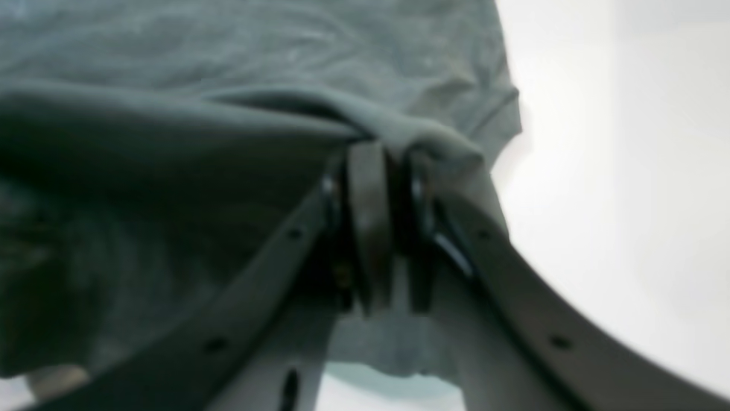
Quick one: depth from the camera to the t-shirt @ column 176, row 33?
21.1 cm
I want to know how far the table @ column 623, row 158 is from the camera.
21.7 cm
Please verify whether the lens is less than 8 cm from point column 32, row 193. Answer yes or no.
no
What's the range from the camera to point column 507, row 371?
6.3 cm
